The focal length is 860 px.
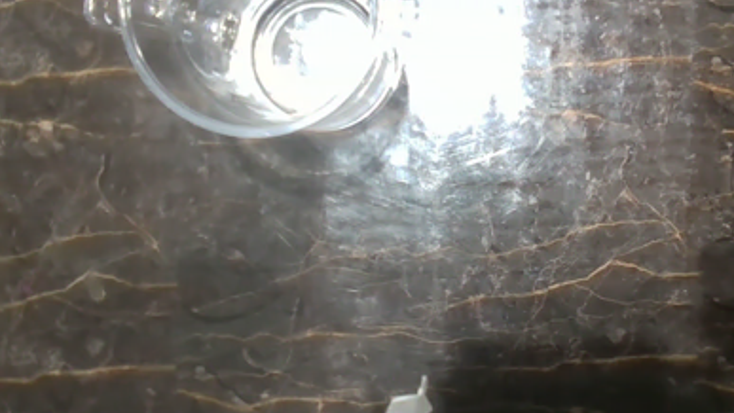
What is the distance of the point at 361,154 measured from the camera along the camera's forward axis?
0.426m

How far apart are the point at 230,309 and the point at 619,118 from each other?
0.702 ft

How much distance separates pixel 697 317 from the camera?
1.346 feet

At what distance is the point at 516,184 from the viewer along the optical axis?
41.8 cm

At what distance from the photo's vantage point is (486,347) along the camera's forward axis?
42.1cm

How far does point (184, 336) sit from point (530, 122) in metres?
0.201

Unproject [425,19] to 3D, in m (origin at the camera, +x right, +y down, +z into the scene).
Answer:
(0.029, -0.092, 0.420)

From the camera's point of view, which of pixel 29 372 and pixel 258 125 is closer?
pixel 258 125

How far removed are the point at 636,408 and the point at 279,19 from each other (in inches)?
10.23

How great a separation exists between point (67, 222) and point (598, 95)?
269mm

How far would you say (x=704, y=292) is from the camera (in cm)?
40.9

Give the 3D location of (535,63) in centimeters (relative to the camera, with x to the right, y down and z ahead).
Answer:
(8.3, -7.0, 41.5)

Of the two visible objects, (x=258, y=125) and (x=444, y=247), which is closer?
(x=258, y=125)

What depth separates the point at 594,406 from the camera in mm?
417

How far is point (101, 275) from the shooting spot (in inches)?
17.35

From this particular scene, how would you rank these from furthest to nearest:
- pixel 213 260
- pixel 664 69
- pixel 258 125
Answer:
pixel 213 260
pixel 664 69
pixel 258 125

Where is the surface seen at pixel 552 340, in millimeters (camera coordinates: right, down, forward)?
(92, 66, 418)

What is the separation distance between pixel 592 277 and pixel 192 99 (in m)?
0.214

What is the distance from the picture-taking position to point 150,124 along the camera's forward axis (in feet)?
1.430

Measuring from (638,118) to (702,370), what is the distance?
129mm

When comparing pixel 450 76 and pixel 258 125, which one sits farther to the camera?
pixel 450 76

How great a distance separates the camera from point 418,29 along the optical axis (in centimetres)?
42.1

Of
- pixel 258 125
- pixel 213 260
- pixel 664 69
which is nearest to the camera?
pixel 258 125
